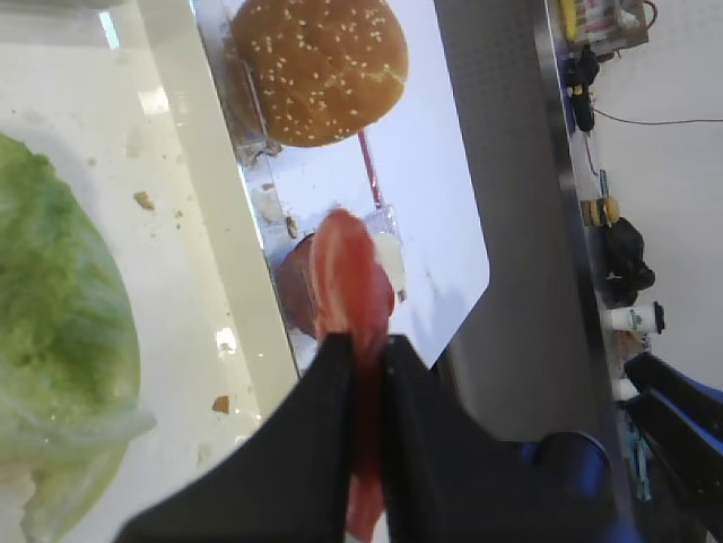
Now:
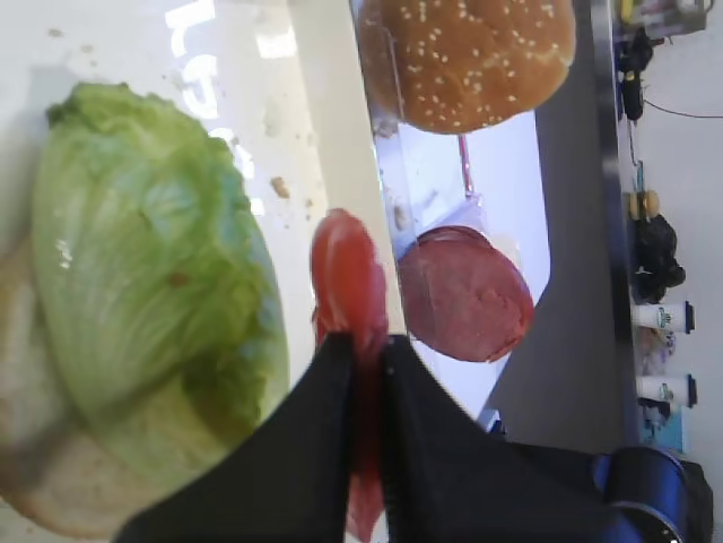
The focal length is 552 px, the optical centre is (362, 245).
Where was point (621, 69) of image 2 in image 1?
[570, 85]
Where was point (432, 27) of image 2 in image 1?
[278, 57]
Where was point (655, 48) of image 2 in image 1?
[603, 62]
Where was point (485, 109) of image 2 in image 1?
[332, 123]
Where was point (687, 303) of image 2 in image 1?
[656, 304]
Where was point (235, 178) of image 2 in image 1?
[56, 187]
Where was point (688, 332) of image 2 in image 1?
[659, 331]
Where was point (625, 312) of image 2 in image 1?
[593, 317]
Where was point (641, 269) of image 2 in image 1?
[611, 275]
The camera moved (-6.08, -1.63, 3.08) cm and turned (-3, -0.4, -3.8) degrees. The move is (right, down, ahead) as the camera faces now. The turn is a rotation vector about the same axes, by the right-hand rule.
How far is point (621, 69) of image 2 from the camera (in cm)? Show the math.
Same point in image 1: (570, 85)
Lens distortion: small
Corrected for the turn = (570, 85) rotated by (3, 0.4, 3.8) degrees = (589, 67)
Disparity in x = 589 - 621 = -32 px
Pixels from centre = 589 - 362 = 227 px
Depth = (focal length · move right - pixels from centre · move ahead) / disparity = (552 · (-6.08) - 227 · 3.08) / (-32) = (-3356.16 - 699.16) / (-32) = -4055.32 / (-32) = 126.7 cm
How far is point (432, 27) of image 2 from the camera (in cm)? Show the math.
Same point in image 1: (278, 57)
Lens distortion: small
Corrected for the turn = (278, 57) rotated by (3, 0.4, 3.8) degrees = (294, 19)
Disparity in x = 294 - 432 = -138 px
Pixels from centre = 294 - 362 = -68 px
Depth = (focal length · move right - pixels from centre · move ahead) / disparity = (552 · (-6.08) - (-68) · 3.08) / (-138) = (-3356.16 - (-209.44)) / (-138) = -3146.72 / (-138) = 22.8 cm
